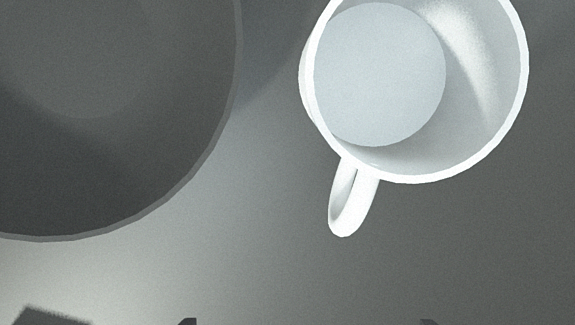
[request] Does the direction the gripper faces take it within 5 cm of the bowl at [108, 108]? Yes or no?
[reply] no
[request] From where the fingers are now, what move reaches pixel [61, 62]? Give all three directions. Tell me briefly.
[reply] Travel 13 cm left, 9 cm up and 11 cm forward.
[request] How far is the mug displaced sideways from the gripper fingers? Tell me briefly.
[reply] Approximately 6 cm right.
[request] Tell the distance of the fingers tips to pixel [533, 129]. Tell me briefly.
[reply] Pixel [533, 129] is 18 cm away.
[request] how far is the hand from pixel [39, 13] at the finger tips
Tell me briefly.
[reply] 21 cm.
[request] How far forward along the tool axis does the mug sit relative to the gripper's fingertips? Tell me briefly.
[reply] 11 cm forward.
